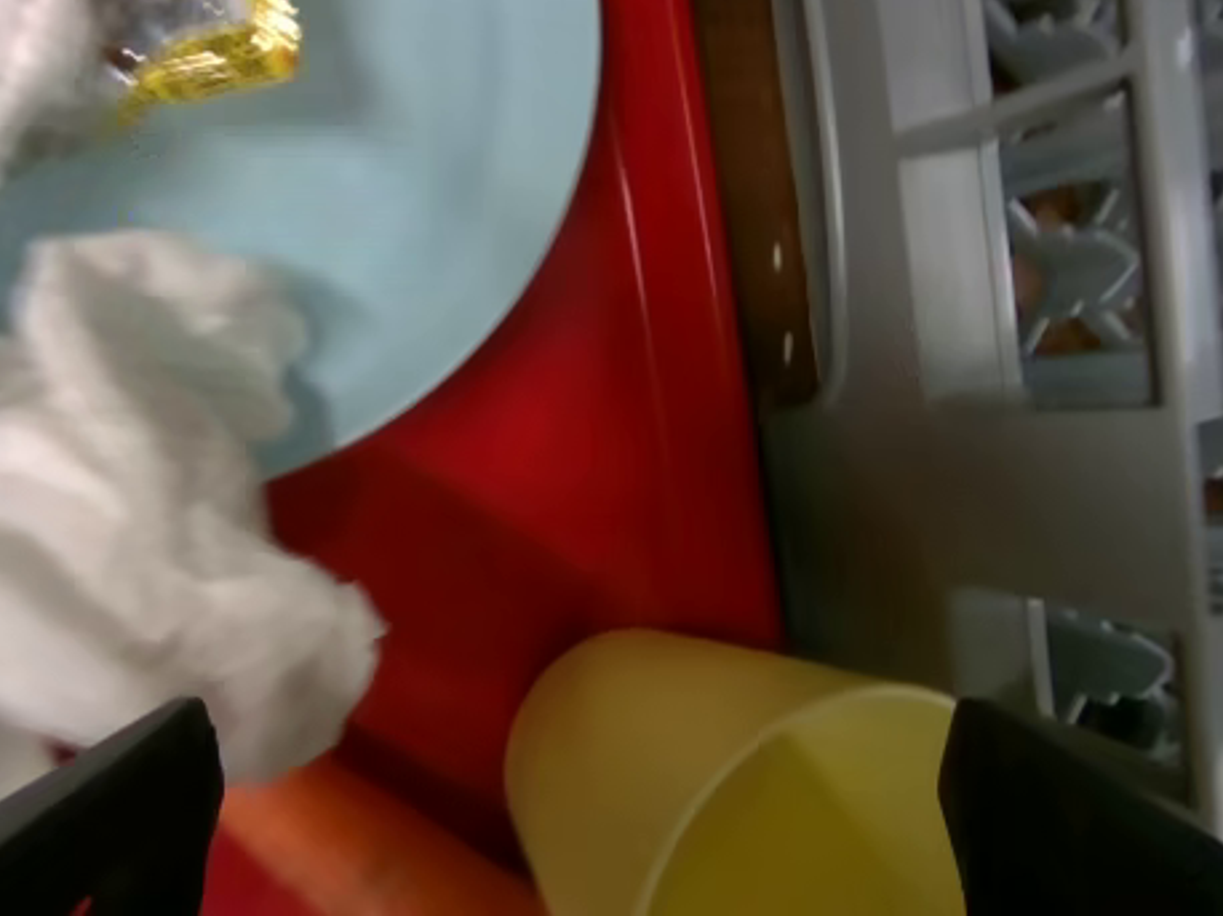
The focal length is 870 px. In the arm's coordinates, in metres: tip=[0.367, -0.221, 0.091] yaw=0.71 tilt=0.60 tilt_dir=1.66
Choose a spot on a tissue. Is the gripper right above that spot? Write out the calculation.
Tissue: pixel (84, 543)
Where the gripper would land: (418, 602)
Gap right in the picture ≈ -0.056 m
Gap up in the picture ≈ 0.019 m
Picture right, in the arm's axes = (cos(yaw), sin(yaw)) = (cos(0.71), sin(0.71)) = (0.758, 0.652)
Picture up, in the arm's axes = (-sin(yaw), cos(yaw)) = (-0.652, 0.758)
Move = gap right × picture right + gap up × picture up = -0.056 × (0.758, 0.652) + 0.019 × (-0.652, 0.758) = (-0.055, -0.022) m
Target = tip + move = (0.367, -0.221) + (-0.055, -0.022) = (0.312, -0.243) m
Length of the move = √((-0.055)² + (-0.022)²) = 0.059 m
Lined up (within 0.02 m)? 0.059 ≥ 0.02, so no
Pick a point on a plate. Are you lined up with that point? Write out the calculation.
Plate: pixel (457, 198)
Where the gripper would land: (418, 602)
Gap right in the picture ≈ 0.006 m
Gap up in the picture ≈ 0.085 m
Picture right, in the arm's axes = (cos(yaw), sin(yaw)) = (cos(0.71), sin(0.71)) = (0.758, 0.652)
Picture up, in the arm's axes = (-sin(yaw), cos(yaw)) = (-0.652, 0.758)
Move = gap right × picture right + gap up × picture up = 0.006 × (0.758, 0.652) + 0.085 × (-0.652, 0.758) = (-0.051, 0.068) m
Target = tip + move = (0.367, -0.221) + (-0.051, 0.068) = (0.316, -0.153) m
Length of the move = √((-0.051)² + 0.068²) = 0.085 m
Lined up (within 0.02 m)? 0.085 ≥ 0.02, so no
